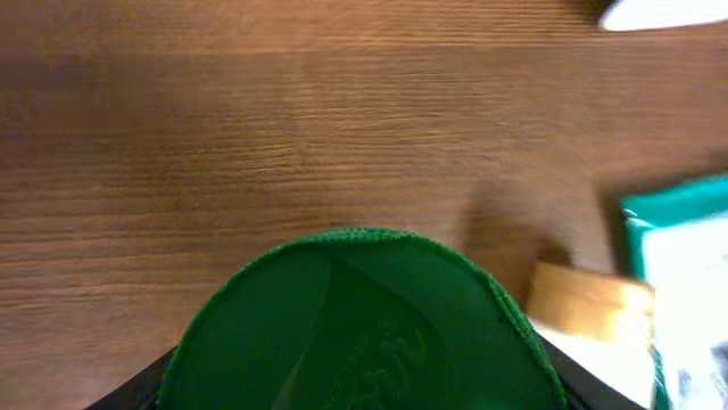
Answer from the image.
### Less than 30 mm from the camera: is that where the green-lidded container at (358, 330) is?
no

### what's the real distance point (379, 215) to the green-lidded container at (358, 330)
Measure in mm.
116 mm

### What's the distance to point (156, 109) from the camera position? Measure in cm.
16.3 cm

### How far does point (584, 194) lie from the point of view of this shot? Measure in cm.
19.3 cm

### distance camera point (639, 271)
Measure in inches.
7.4 in

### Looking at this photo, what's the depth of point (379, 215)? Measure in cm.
17.7 cm

